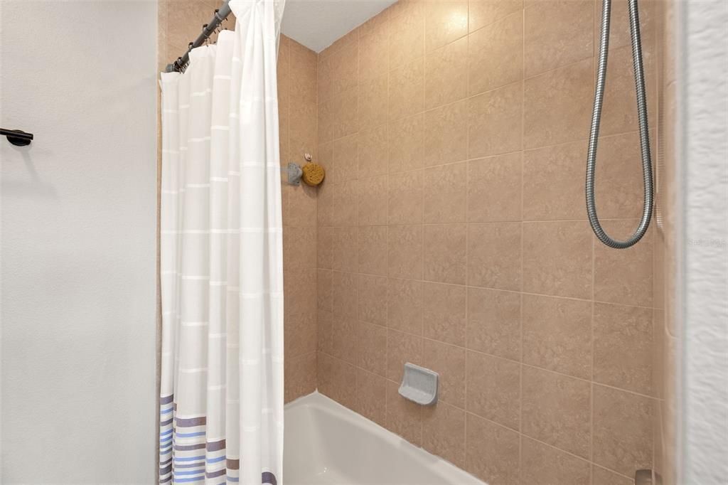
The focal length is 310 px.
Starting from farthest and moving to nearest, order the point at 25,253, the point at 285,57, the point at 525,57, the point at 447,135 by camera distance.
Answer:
the point at 285,57 > the point at 447,135 > the point at 525,57 > the point at 25,253

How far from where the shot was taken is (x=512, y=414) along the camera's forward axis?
3.64ft

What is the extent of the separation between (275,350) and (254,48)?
74cm

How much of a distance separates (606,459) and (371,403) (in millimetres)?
956

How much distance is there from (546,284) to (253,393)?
0.95 metres

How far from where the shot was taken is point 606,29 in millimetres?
602

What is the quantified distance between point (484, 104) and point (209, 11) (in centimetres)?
121

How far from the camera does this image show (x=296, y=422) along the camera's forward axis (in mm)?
1706

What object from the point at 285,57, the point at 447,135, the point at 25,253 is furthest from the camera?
the point at 285,57

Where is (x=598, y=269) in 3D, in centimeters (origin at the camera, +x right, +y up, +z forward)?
(72, -8, 94)

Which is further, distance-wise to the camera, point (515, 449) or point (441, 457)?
point (441, 457)

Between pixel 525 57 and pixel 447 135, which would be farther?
pixel 447 135

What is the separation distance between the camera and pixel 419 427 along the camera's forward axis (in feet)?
4.53

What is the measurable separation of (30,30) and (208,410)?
1.23 metres

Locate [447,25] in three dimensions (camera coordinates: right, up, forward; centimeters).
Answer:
(35, 90, 128)

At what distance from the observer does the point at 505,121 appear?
1130 millimetres

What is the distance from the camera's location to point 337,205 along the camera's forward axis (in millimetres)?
1751

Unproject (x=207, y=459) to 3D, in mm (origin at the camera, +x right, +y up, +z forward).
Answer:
(-413, -573, 817)

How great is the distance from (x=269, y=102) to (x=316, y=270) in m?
1.23

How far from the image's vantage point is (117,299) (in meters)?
1.09

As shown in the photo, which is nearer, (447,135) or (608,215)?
(608,215)

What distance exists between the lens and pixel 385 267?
1.51 m

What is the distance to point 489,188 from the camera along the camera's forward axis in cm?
117
